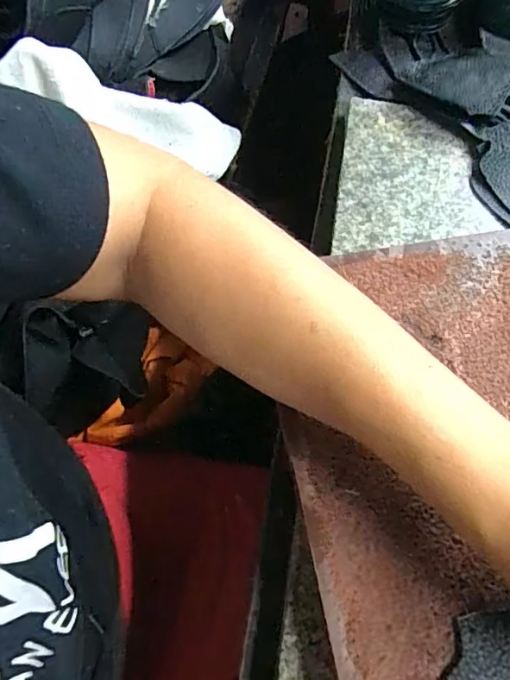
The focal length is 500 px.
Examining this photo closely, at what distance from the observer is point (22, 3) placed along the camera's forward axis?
0.503 m

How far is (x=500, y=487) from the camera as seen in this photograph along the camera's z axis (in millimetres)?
195

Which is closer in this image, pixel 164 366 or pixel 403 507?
pixel 403 507

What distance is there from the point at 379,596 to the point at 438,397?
0.108 meters

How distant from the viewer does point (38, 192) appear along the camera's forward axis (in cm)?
18.5

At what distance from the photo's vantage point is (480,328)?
0.960ft

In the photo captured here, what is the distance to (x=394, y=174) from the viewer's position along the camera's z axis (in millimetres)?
354

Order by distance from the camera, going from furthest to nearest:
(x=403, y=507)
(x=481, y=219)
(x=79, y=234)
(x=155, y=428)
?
(x=155, y=428) → (x=481, y=219) → (x=403, y=507) → (x=79, y=234)

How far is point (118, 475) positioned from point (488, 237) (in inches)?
14.37

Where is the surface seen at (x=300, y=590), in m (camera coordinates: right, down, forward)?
(0.025, 0.127, 0.270)

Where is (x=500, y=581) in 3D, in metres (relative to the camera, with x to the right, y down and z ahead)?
(0.121, 0.116, 0.250)

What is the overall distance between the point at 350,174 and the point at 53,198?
233 mm

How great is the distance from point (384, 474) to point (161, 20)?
662mm

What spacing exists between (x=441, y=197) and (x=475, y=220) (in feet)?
0.098

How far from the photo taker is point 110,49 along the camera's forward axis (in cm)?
61.7

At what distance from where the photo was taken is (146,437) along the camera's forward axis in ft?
1.738

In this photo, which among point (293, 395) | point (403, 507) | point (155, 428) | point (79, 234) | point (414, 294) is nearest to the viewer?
point (79, 234)

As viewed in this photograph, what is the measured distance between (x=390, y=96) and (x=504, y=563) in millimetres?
348

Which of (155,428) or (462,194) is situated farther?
(155,428)

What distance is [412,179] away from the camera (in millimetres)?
352

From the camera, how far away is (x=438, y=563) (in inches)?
9.99

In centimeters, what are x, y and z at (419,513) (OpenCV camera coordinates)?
(8.6, 8.7, 26.1)

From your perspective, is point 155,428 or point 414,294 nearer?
point 414,294
